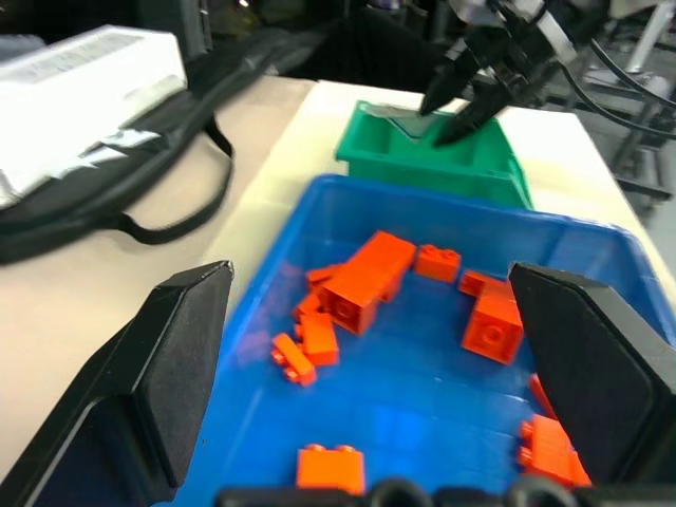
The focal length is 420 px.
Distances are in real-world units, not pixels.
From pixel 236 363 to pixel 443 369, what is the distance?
0.125m

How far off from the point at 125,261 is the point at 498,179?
276 mm

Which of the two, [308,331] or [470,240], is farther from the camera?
[470,240]

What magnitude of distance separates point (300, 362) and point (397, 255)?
3.92 inches

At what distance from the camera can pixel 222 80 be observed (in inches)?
19.75

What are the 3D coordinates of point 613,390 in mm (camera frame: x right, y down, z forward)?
(43, 21, 65)

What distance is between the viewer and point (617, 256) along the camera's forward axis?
27.4 centimetres

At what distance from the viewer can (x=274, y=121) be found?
50.2 centimetres

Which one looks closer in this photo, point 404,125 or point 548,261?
point 548,261

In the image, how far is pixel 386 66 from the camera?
887 millimetres

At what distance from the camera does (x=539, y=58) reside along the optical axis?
0.989ft

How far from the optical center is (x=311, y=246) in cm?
29.6

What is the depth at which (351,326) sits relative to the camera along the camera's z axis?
263mm

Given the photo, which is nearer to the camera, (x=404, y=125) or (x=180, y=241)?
(x=180, y=241)

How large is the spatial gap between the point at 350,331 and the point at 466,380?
75 millimetres

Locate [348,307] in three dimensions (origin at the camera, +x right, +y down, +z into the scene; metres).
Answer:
(0.006, 0.031, 0.253)

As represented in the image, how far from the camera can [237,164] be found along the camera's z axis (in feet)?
1.375
